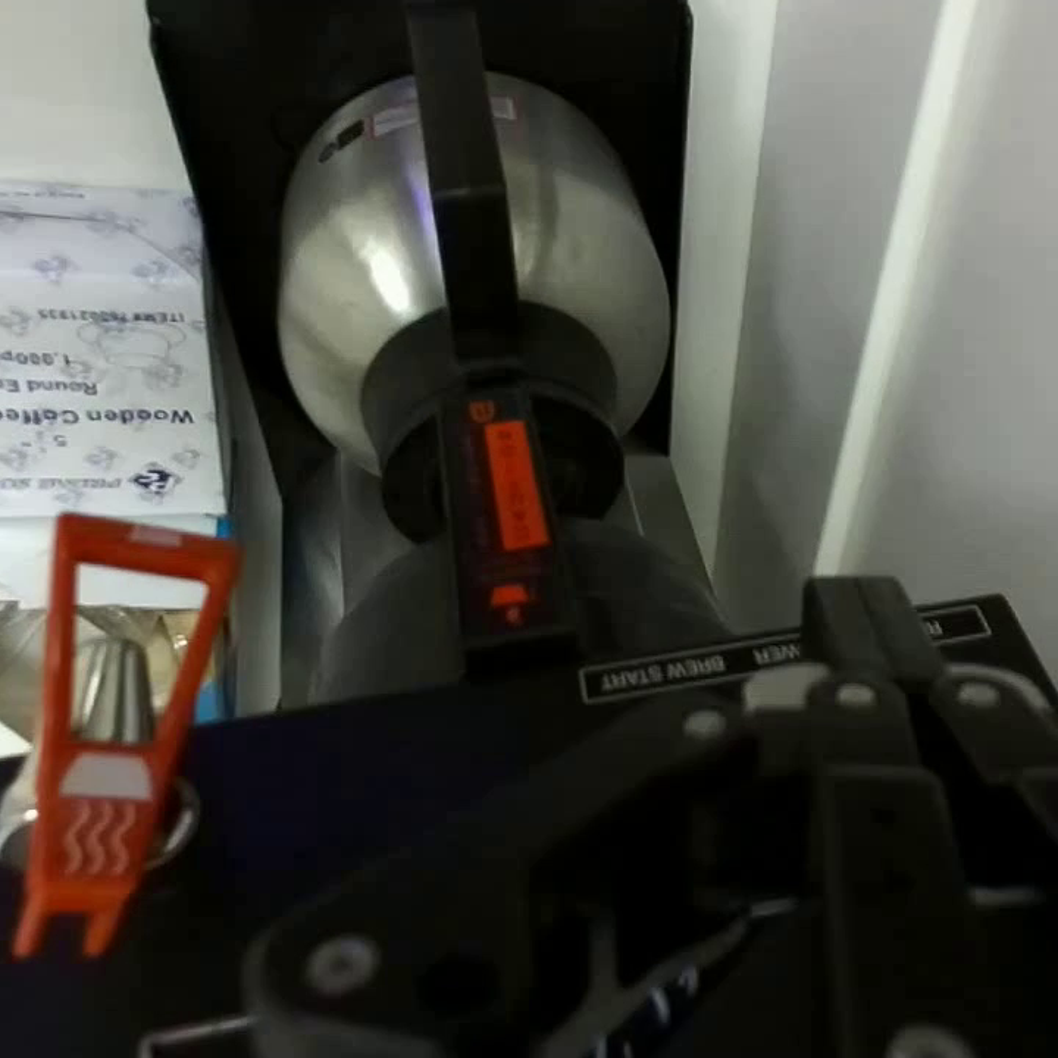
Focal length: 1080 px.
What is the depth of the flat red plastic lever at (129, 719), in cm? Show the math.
Actual span ~ 6.6 cm
Endpoints: (106, 951), (149, 527)
Span in pixels = sqrt((149 - 106)**2 + (951 - 527)**2) = 426 px
Distance from the camera = focal length * actual span / span in pixels = 1080 * 6.6 / 426 = 16.7 cm
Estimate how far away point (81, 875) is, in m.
0.155
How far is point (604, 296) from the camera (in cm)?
44.4
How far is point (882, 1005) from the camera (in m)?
0.073
